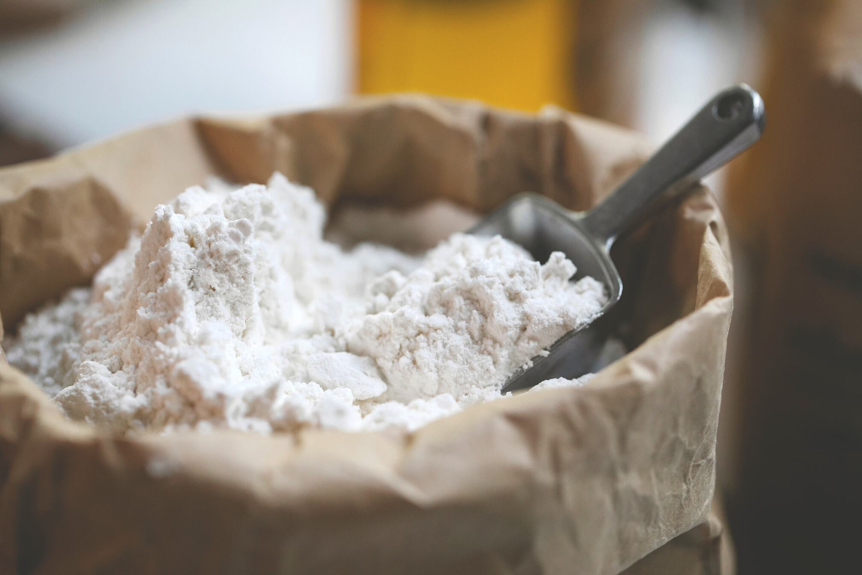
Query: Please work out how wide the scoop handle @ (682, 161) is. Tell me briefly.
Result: Probably around 21 millimetres.
